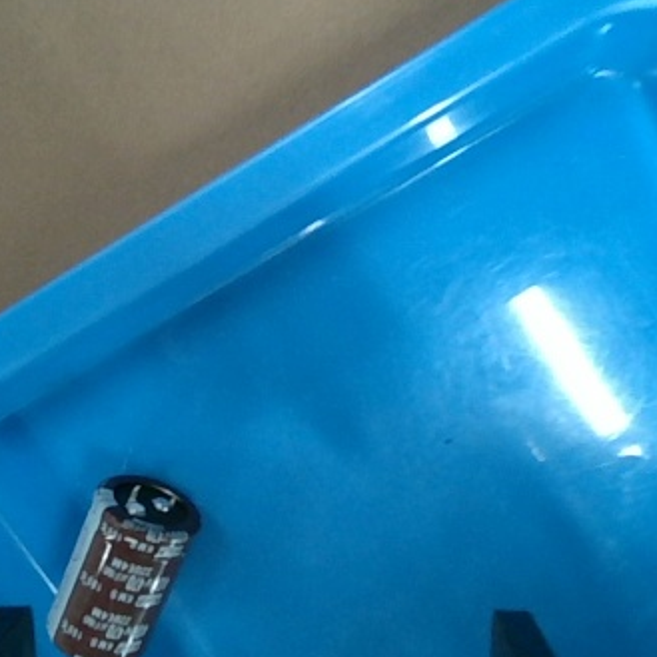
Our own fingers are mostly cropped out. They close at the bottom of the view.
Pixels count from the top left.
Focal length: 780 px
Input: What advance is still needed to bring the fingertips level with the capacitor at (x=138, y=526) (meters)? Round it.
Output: 0.04
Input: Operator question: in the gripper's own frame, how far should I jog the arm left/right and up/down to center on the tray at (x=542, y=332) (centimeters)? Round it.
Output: right 7 / up 7
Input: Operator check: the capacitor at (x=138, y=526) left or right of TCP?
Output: left
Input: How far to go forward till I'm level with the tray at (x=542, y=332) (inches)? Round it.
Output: 2
